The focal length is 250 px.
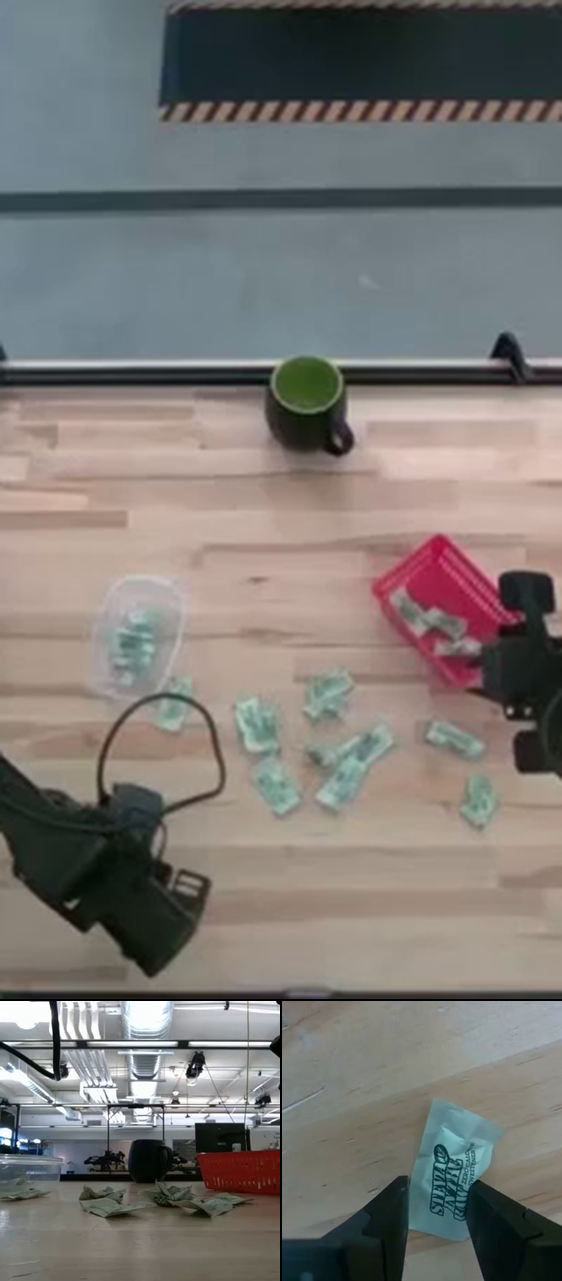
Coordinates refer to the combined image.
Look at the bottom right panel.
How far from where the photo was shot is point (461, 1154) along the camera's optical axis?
0.334 feet

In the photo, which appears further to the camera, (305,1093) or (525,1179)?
(525,1179)

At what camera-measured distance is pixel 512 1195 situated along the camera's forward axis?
11.5 centimetres

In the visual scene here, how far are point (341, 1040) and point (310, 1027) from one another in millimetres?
11

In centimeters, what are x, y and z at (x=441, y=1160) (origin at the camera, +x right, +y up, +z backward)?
(0.8, -0.8, -10.3)

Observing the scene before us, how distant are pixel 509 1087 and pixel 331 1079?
6.5 cm

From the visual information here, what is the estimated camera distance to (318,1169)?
0.101 m

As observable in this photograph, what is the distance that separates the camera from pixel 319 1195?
10.6 cm

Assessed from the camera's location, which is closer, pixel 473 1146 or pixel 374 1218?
pixel 374 1218

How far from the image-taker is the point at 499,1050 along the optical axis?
0.090m

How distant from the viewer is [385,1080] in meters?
0.091

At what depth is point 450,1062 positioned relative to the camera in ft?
0.295

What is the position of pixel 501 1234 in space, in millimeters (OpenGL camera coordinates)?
(22, -26, -70)

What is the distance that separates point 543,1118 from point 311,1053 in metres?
0.091

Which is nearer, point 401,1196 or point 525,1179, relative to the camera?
point 401,1196

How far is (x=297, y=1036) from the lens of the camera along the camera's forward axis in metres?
0.082

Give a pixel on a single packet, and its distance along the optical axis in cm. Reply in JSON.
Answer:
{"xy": [457, 1176], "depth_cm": 10.5}

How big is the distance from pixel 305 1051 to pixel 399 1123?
41 millimetres
